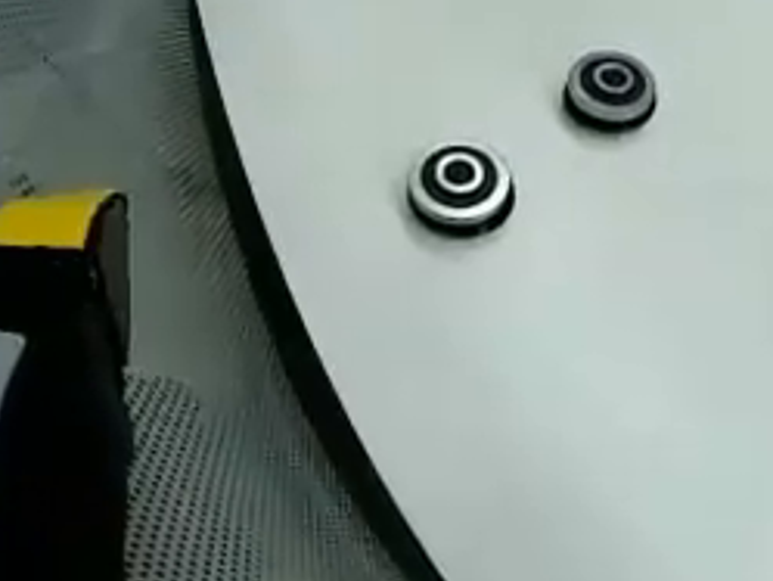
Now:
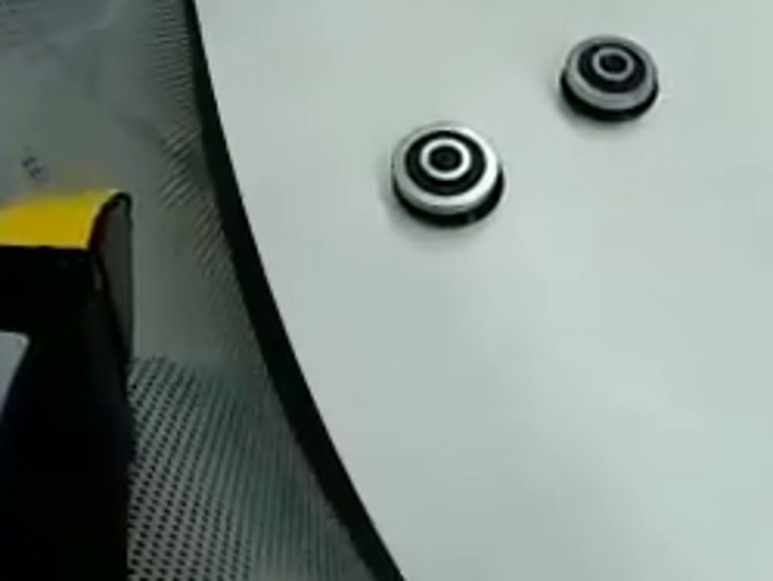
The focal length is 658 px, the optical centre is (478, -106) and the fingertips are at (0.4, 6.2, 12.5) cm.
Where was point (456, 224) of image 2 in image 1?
[470, 235]
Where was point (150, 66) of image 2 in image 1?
[152, 84]
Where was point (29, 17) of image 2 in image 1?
[32, 34]
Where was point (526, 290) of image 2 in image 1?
[537, 303]
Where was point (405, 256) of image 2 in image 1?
[422, 268]
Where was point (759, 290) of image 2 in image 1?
[761, 294]
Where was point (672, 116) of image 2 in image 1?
[670, 128]
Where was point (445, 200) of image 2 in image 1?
[459, 212]
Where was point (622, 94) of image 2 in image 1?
[623, 107]
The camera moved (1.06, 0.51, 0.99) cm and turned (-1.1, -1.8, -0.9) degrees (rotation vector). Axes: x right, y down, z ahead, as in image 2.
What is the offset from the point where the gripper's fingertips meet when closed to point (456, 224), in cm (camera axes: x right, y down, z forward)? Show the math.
Same point in image 1: (470, 235)
Lens distortion: noticeable, but triangulation still works here
Without the rotation = (470, 235) rotated by (1.1, 1.8, 0.9) degrees = (485, 219)
Disparity in x = 485 - 456 = 29 px
Pixels from centre = 485 - 478 = 7 px
Depth = (focal length * move right - pixels from centre * move ahead) / disparity = (658 * 1.06 - 7 * 0.99) / 29 = (697.48 - 6.93) / 29 = 690.55 / 29 = 23.8 cm
Right of the camera ≈ -0.9 cm
Down from the camera ≈ 13.1 cm
From the fingertips = (right, down, depth) - fingertips = (-0.9, 13.1, 23.8) - (0.4, 6.2, 12.5) = (-1.3, 6.9, 11.3) cm
Between the fingers? no
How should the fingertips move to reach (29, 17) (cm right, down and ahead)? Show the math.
Same point in image 1: (32, 34)
Lens distortion: too large to triangulate
Depth ≈ 21.3 cm
Right of the camera ≈ -17.8 cm
Down from the camera ≈ 4.9 cm
From the fingertips = (right, down, depth) - fingertips = (-17.8, 4.9, 21.3) - (0.4, 6.2, 12.5) = (-18.2, -1.3, 8.8) cm
Between the fingers? no
